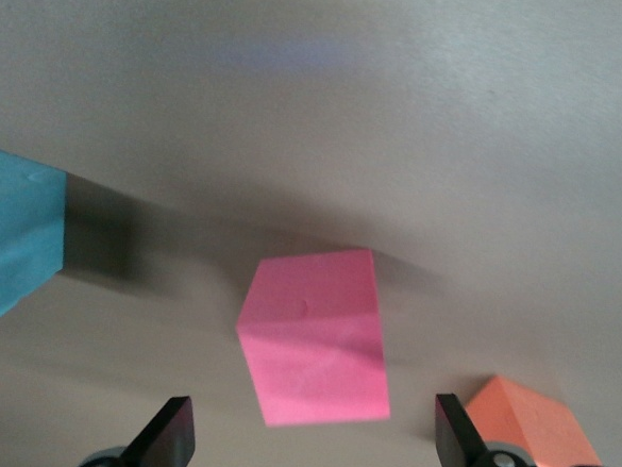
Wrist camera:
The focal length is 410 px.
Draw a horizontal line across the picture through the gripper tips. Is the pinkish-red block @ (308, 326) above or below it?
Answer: Above.
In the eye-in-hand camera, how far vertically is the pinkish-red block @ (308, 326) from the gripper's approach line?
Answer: Up 2.9 cm.
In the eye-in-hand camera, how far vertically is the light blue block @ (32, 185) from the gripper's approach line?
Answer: Up 8.6 cm.
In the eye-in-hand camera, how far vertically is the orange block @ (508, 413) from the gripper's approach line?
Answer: Down 4.0 cm.
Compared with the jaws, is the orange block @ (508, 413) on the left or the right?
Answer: Right.
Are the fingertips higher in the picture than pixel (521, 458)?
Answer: Yes.
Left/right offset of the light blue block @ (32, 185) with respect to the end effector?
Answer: Left 12.6 cm.
